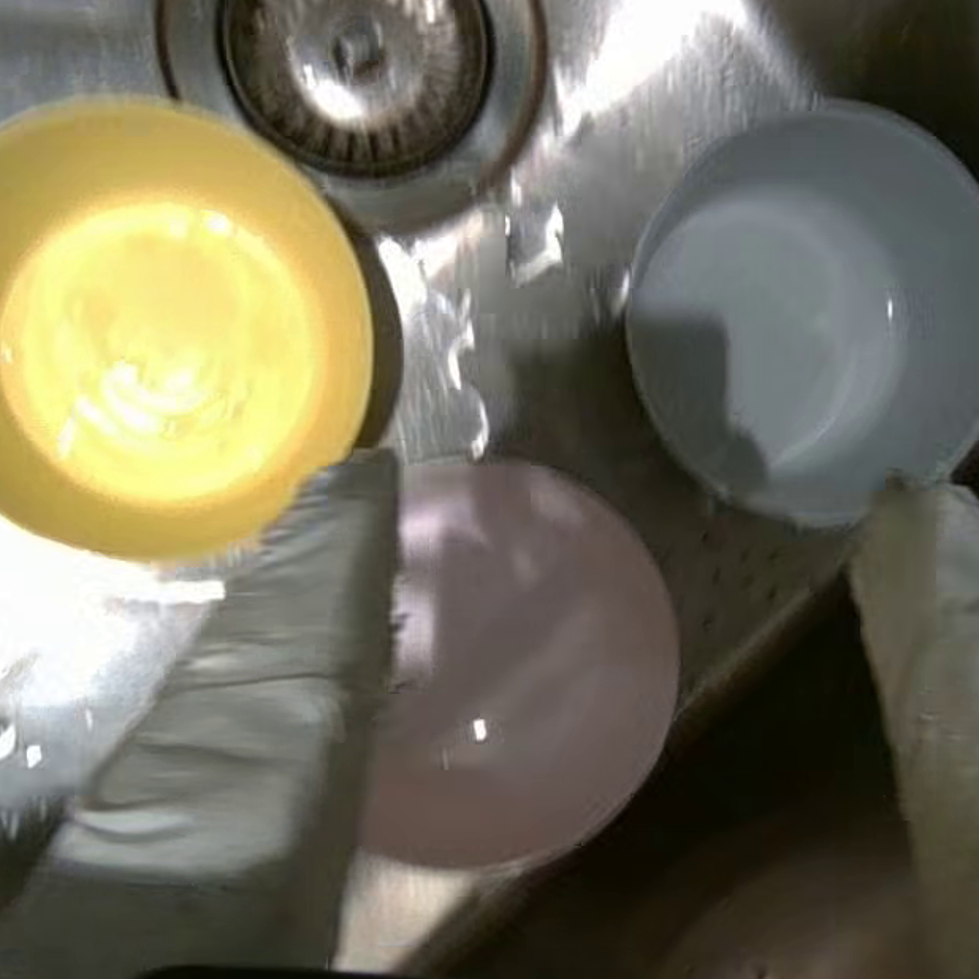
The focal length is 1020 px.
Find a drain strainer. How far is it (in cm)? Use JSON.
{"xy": [358, 57], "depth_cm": 30.4}
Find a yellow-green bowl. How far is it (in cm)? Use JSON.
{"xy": [132, 303], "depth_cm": 29.4}
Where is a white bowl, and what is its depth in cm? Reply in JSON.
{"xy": [822, 306], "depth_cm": 32.5}
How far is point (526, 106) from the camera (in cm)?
31.4
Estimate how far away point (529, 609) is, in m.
0.319
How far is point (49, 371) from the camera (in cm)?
29.1
